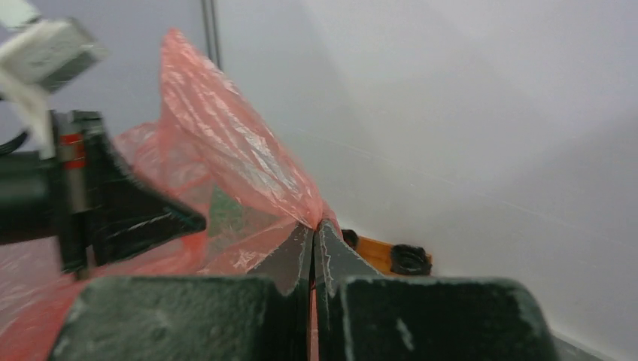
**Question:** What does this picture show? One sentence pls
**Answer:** A wrist-camera view of a dark gripper at a piece of thin translucent reddish plastic, with a blurry black mechanism on the left and a pale wall behind.

**Question:** State how much farther from the camera the spot at pixel (252, 47) is than the spot at pixel (608, 253). Tell me briefly.
**Answer:** That's about 26.5 centimetres.

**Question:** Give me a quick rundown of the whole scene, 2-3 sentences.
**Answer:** A dark two-fingered gripper at the bottom is at a sheet of thin, see-through reddish plastic that looks like a bag or film. A blurry black and pale mechanism, probably another gripper, reaches in from the left. Behind them is a plain grey-white wall, with an orange item with black round parts partly hidden in the middle.

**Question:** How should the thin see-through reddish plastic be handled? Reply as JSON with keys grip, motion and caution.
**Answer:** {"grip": "pinch a gathered fold firmly between the fingertips", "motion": "move slowly and smoothly", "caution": "thin film may tear or snag, so avoid pulling it hard"}

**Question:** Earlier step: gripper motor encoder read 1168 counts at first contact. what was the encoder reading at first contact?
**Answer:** The encoder read 1168 counts at first contact.

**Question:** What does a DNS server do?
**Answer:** It translates domain names into IP addresses so computers can find each other on a network.

